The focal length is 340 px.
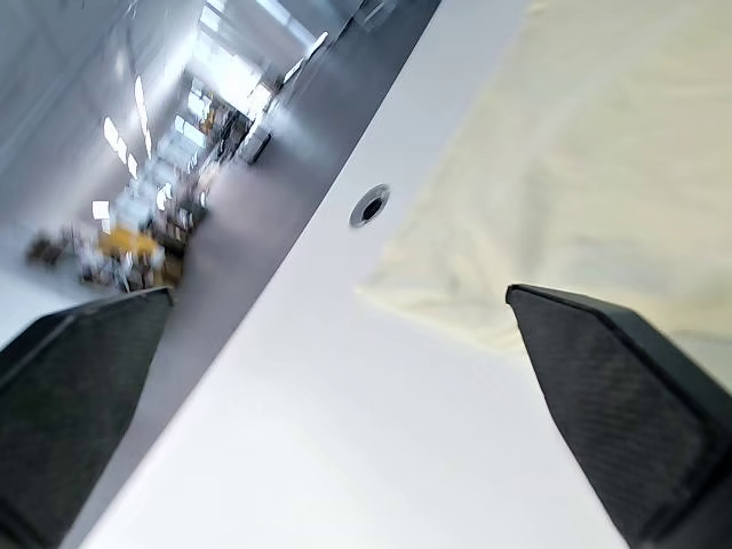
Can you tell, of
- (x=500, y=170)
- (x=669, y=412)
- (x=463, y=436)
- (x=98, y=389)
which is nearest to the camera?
(x=669, y=412)

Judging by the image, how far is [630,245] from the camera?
0.604ft

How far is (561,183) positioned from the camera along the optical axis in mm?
247

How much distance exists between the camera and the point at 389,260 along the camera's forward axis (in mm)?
363

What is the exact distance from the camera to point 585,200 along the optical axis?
0.732 feet

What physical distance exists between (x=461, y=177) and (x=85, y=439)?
35.5 centimetres

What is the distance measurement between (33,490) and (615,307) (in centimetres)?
10.1

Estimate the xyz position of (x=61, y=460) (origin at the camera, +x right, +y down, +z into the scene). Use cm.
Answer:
(-5.1, 2.8, 5.7)

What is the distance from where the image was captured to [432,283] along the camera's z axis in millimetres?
288

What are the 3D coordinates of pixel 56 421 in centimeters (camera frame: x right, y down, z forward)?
(-5.1, 2.2, 5.7)

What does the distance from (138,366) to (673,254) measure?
0.22 metres

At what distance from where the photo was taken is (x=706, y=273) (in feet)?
0.49

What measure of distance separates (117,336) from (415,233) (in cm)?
30.7

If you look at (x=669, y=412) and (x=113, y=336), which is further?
(x=113, y=336)

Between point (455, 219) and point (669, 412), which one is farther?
point (455, 219)

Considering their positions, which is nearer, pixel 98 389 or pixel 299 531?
pixel 98 389

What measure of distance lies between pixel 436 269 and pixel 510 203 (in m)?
0.08

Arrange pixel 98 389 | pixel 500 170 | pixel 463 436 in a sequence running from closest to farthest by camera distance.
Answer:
pixel 98 389 → pixel 463 436 → pixel 500 170

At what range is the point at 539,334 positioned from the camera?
3.26 inches

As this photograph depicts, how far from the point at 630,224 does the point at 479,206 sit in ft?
0.41

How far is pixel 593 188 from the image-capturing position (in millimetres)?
224

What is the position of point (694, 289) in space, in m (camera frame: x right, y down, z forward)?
(0.142, 0.000, 0.149)

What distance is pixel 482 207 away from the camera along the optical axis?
0.982 feet
